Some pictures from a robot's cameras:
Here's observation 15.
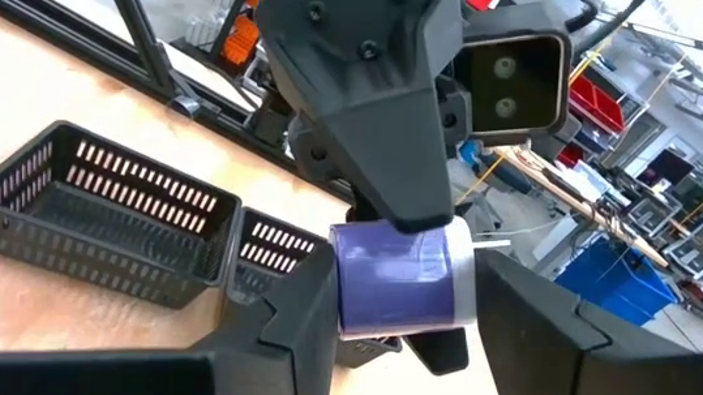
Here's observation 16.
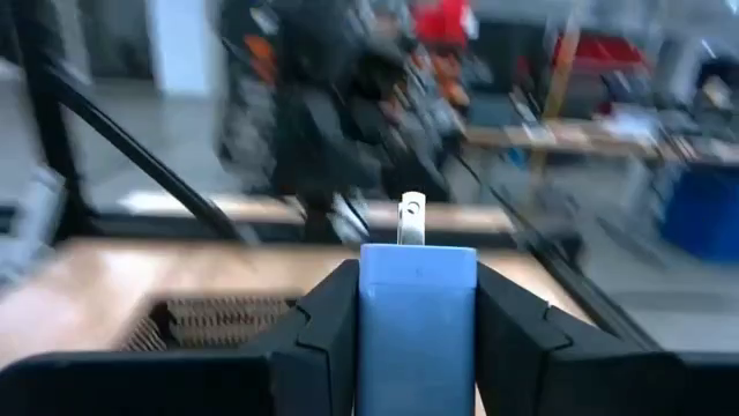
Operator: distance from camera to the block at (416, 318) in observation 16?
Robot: 0.09 meters
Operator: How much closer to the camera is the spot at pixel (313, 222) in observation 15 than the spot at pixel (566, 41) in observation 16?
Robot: 2.71 meters
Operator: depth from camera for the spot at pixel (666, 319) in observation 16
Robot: 1.85 meters
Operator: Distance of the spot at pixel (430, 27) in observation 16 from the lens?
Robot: 1.93 meters
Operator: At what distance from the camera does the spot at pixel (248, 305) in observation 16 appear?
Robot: 0.38 meters
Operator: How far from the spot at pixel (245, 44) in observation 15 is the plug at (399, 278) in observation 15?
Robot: 2.57 meters
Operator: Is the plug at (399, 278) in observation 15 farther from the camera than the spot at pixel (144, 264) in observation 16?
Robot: No
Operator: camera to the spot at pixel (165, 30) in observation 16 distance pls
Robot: 4.41 meters
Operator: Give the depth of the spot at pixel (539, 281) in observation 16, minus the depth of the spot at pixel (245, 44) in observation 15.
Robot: -1.87 meters
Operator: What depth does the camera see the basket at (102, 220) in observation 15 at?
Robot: 0.34 meters
